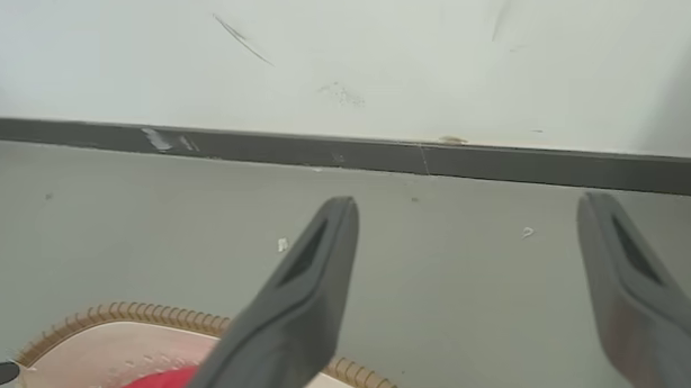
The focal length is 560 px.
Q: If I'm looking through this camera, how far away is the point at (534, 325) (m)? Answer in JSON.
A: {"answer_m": 0.439}
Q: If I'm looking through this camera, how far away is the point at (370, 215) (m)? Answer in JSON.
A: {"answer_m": 0.572}
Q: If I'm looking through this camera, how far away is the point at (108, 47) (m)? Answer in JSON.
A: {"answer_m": 0.634}
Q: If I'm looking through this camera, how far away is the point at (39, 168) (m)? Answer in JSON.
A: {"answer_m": 0.826}
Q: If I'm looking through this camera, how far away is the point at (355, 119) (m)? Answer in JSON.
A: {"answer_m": 0.571}
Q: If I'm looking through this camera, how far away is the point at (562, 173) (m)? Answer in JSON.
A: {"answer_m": 0.504}
